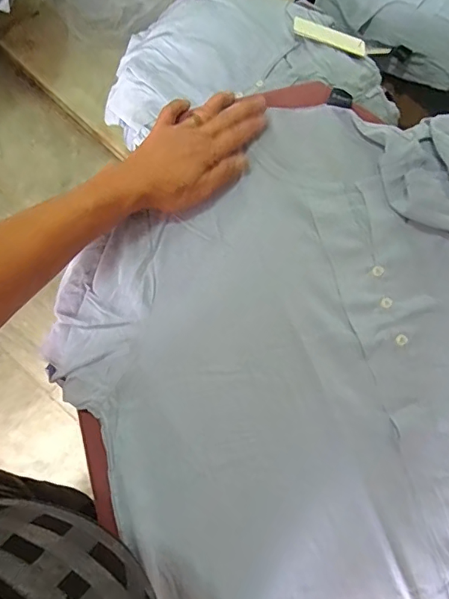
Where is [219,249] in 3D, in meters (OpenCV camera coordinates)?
(-0.005, -0.048, 0.463)

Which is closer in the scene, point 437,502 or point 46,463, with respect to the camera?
point 437,502

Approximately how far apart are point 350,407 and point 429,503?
0.10 m

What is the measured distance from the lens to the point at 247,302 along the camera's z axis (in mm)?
449

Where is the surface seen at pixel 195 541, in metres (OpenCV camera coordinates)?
(-0.024, 0.199, 0.393)

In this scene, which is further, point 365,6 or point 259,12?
point 365,6

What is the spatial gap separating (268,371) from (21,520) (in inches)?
10.05

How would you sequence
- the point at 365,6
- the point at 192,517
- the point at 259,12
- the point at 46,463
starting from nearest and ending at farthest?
the point at 192,517, the point at 259,12, the point at 365,6, the point at 46,463

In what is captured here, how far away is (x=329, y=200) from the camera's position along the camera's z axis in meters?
0.48

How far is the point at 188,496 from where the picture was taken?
1.322 feet

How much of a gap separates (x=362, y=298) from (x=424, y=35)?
624mm

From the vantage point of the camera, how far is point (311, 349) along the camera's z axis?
1.440 feet

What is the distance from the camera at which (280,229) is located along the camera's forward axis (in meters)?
0.47

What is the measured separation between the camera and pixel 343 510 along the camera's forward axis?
0.40 meters

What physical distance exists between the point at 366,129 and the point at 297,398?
286mm

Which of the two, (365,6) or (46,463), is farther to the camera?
(46,463)

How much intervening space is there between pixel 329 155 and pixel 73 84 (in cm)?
125.0

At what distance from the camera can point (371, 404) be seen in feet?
1.39

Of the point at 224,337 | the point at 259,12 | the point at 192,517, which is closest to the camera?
the point at 192,517

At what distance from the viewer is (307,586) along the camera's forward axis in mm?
388

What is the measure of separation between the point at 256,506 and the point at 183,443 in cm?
8.2

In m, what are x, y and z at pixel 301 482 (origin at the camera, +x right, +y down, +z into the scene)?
(0.067, 0.158, 0.412)

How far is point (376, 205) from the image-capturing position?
477mm
